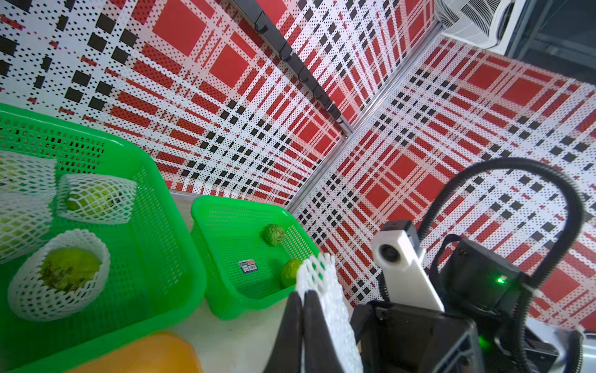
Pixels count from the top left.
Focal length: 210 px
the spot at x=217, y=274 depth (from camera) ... 35 centimeters
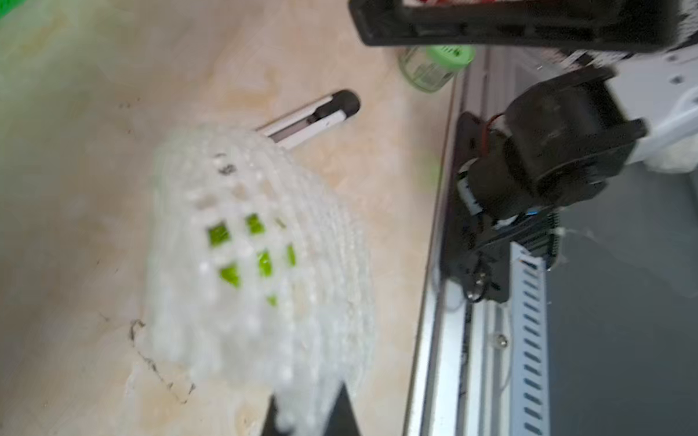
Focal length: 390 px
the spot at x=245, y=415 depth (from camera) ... 26 centimeters
